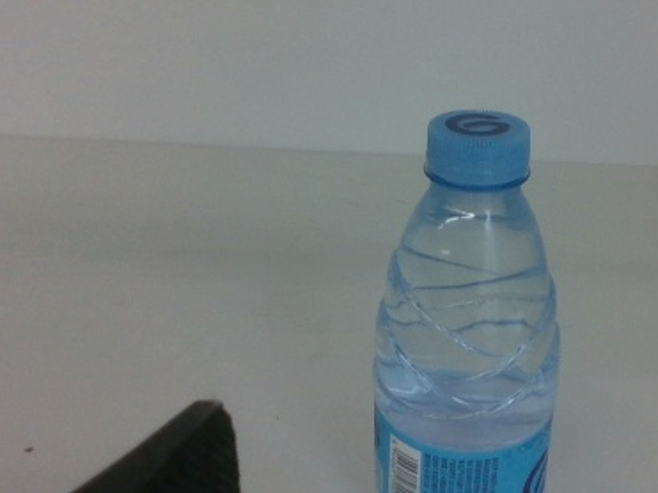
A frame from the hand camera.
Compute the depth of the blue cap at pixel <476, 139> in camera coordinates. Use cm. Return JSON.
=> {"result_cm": 23.1}
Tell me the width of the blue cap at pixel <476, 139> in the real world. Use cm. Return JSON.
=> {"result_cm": 2.9}
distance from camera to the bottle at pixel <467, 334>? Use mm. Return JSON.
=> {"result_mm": 243}
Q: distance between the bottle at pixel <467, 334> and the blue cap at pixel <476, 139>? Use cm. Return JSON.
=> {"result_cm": 5.9}
